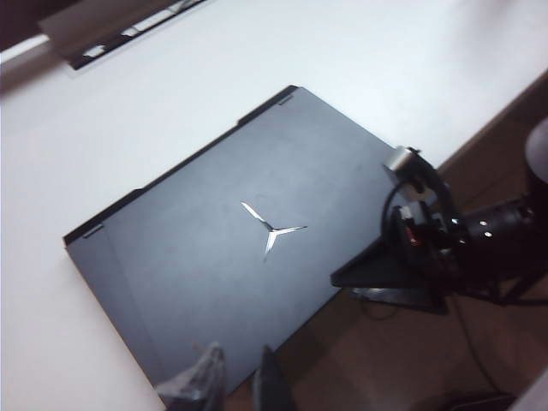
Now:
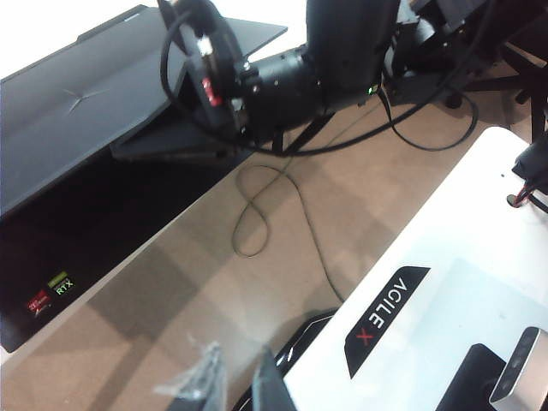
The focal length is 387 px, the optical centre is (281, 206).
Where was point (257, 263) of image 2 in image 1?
[388, 328]
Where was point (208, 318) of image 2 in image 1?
[335, 383]
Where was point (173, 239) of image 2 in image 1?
hidden
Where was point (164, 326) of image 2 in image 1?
[290, 386]
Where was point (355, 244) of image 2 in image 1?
[507, 316]
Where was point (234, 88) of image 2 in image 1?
moved
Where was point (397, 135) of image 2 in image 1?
out of view
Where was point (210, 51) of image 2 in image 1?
moved
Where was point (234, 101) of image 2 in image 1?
moved
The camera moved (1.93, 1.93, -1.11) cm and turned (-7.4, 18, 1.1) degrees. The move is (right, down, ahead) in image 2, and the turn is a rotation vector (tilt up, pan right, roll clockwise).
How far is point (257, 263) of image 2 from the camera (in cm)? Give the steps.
In image 1: (388, 328)
Lens distortion: small
Corrected for the turn = (388, 328) rotated by (7.4, -18, -1.1) degrees = (264, 271)
Parallax in y = 271 − 263 = 8 px, too small to triangulate
Estimated depth ≈ 117.9 cm
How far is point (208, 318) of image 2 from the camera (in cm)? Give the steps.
In image 1: (335, 383)
Lens distortion: small
Corrected for the turn = (335, 383) rotated by (7.4, -18, -1.1) degrees = (215, 326)
Parallax in y = 326 − 318 = 8 px, too small to triangulate
Estimated depth ≈ 108.6 cm
